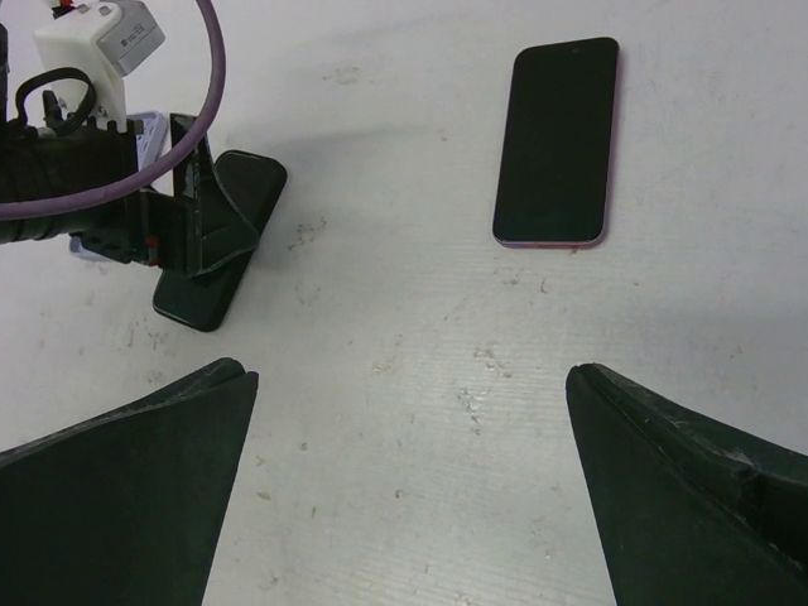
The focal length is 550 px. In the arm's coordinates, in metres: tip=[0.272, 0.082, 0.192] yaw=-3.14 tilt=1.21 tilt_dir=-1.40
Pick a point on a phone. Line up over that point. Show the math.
Phone: at (558, 126)
Where the gripper would land: (544, 425)
Gap right in the picture ≈ 0.023 m
Gap up in the picture ≈ 0.190 m
Picture right, in the arm's axes = (cos(yaw), sin(yaw)) = (cos(-3.14), sin(-3.14)) = (-1.000, -0.002)
Picture up, in the arm's axes = (-sin(yaw), cos(yaw)) = (0.002, -1.000)
Move = gap right × picture right + gap up × picture up = 0.023 × (-1.000, -0.002) + 0.190 × (0.002, -1.000) = (-0.023, -0.190) m
New position = tip + move = (0.272, 0.082) + (-0.023, -0.190) = (0.249, -0.108) m
Distance to move = √((-0.023)² + (-0.190)²) = 0.191 m
Lined up before moving (within 0.02 m)? 0.191 ≥ 0.02, so no
